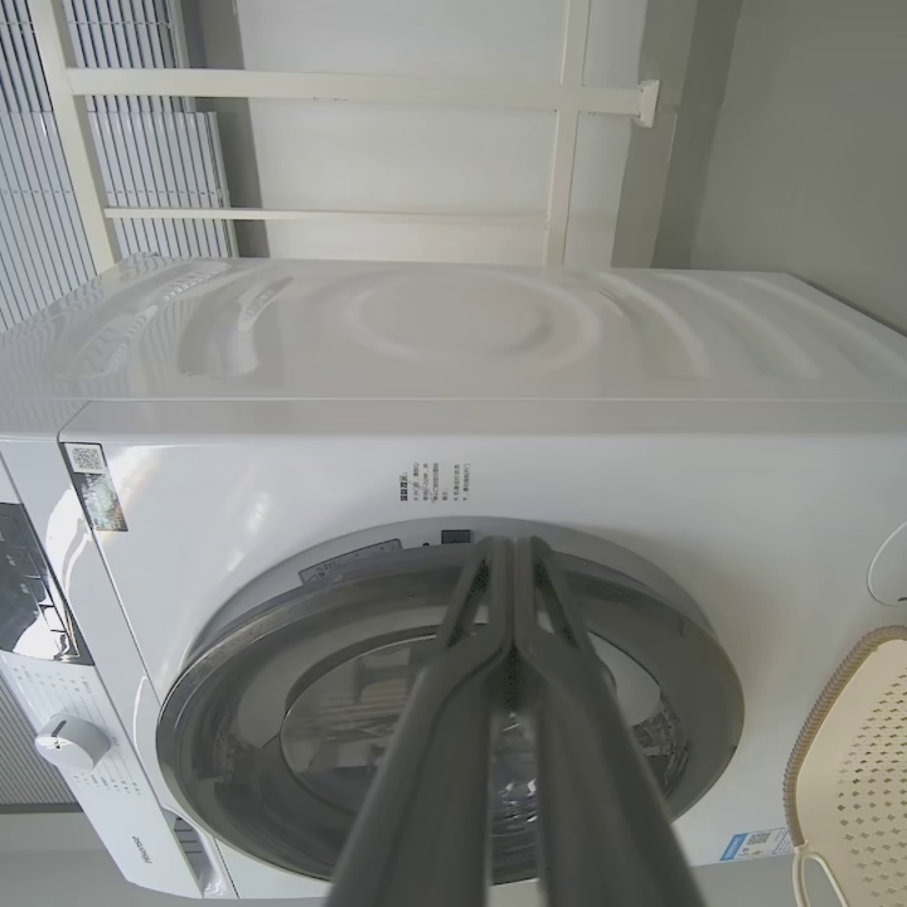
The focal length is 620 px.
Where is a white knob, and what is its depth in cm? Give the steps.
Position in the image: (73, 741)
Endpoints: (41, 728), (100, 758)
Size in the image = sqrt((100 - 41)^2 + (758 - 728)^2) = 66 px
Actual size ≈ 5.4 cm
Depth = focal length * actual size / size in the image = 620 * 5.4 / 66 = 50.7 cm
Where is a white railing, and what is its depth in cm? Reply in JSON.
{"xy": [566, 96], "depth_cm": 110.9}
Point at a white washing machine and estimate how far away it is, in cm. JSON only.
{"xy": [208, 470], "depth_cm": 39.8}
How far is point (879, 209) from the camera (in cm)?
66.4
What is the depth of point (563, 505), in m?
0.436
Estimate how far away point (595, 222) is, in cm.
129.1
